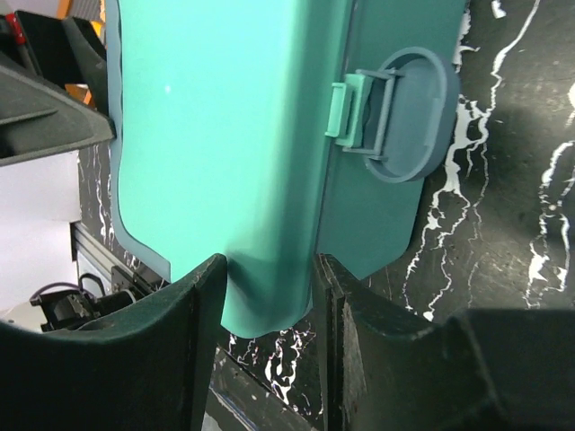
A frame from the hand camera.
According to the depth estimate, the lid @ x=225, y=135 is 5.7 in from the camera.
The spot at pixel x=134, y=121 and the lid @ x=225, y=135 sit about 3.0 in from each other.
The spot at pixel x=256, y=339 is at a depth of 15.7 in.
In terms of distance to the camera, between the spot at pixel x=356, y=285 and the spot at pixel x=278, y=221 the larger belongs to the spot at pixel x=278, y=221.
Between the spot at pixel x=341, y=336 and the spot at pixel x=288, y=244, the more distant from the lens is the spot at pixel x=288, y=244.
